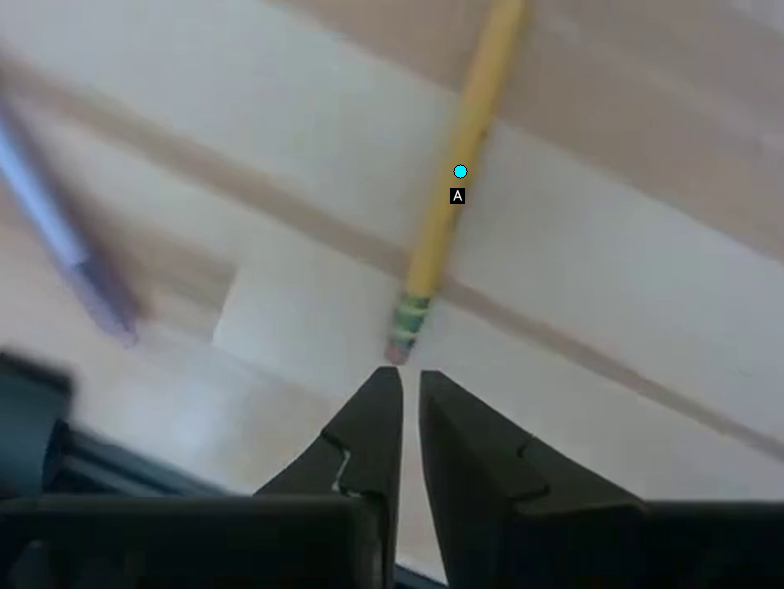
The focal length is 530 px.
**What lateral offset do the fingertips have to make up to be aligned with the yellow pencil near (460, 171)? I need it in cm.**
right 1.1

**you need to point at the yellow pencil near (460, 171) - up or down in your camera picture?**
up

